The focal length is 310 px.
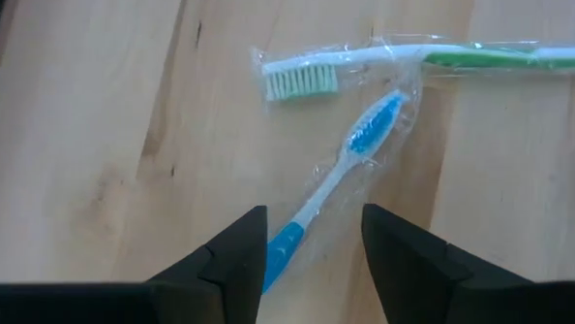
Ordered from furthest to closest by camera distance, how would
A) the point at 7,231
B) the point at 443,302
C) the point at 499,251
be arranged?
the point at 7,231 → the point at 499,251 → the point at 443,302

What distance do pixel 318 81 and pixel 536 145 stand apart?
0.300ft

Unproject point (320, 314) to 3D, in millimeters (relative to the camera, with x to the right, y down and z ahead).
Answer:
(14, 63, 129)

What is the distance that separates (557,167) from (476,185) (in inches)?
1.24

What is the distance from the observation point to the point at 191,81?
0.143 m

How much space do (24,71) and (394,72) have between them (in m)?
0.175

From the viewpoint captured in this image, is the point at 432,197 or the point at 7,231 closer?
the point at 432,197

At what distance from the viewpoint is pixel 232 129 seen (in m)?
0.139

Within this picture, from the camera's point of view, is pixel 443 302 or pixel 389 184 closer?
pixel 443 302

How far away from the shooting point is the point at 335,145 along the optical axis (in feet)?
0.437

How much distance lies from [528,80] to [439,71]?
0.035 m

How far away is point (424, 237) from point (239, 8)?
0.404ft

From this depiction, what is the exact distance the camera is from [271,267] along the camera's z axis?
0.415 feet

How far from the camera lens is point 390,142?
131mm

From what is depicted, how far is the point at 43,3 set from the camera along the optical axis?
154 millimetres

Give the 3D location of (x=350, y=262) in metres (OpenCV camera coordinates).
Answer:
(0.026, 0.041, 0.129)

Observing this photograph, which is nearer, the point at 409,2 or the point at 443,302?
the point at 443,302

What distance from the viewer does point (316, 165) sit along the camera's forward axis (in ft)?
0.438

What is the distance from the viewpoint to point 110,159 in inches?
5.68

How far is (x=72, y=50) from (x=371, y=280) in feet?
0.569

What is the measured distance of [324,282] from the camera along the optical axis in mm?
130

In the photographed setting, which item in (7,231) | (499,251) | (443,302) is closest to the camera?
(443,302)

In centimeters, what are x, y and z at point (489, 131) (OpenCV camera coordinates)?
(8.2, -1.2, 12.6)
